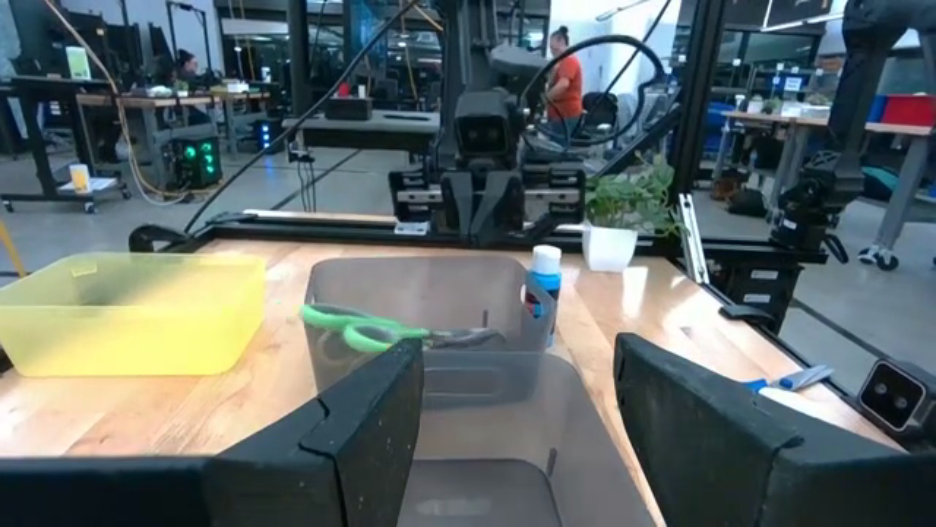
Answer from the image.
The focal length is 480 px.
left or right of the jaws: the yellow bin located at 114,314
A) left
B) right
A) left

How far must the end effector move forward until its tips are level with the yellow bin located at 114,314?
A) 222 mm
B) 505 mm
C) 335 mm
A) 222 mm

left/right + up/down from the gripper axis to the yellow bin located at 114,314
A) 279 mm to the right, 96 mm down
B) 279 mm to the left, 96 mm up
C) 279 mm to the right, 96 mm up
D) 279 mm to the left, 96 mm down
D) 279 mm to the left, 96 mm down

